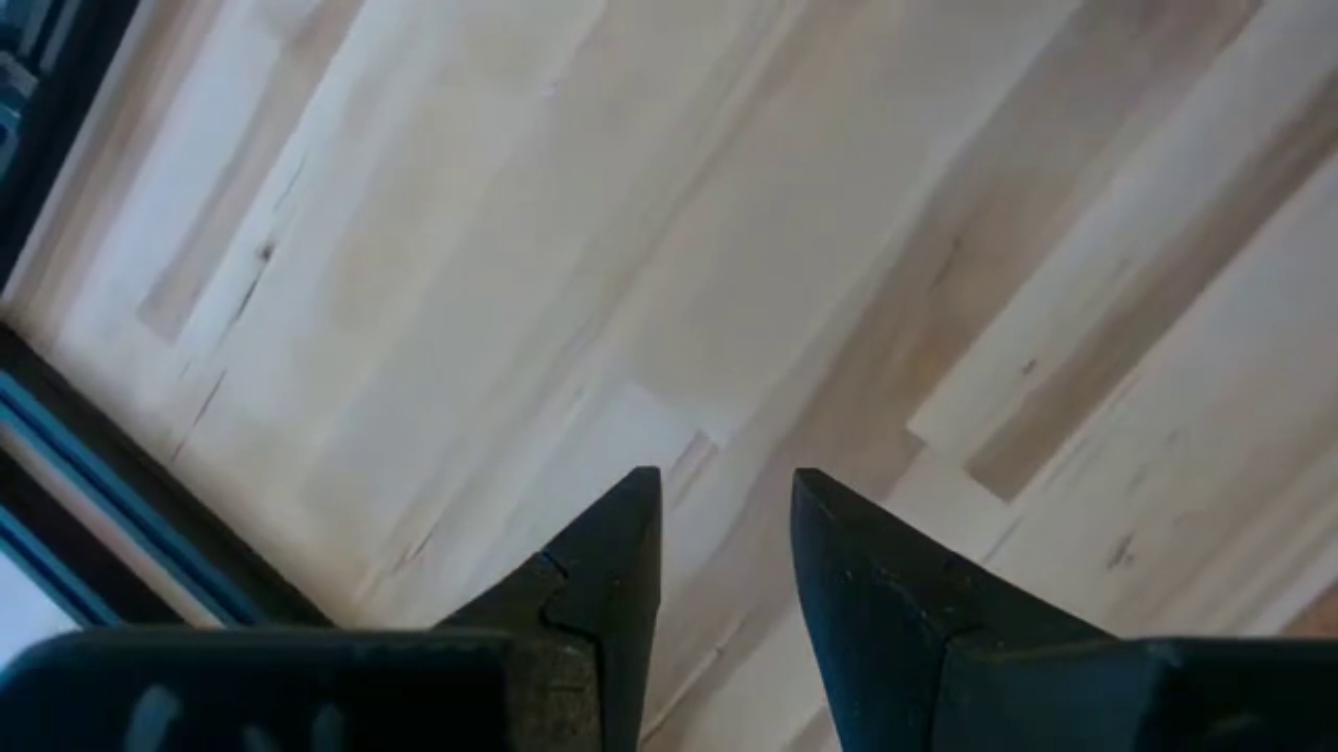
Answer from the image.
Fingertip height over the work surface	14 cm
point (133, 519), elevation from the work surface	2 cm
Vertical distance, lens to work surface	25 cm
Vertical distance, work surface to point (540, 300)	0 cm
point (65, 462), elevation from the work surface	2 cm
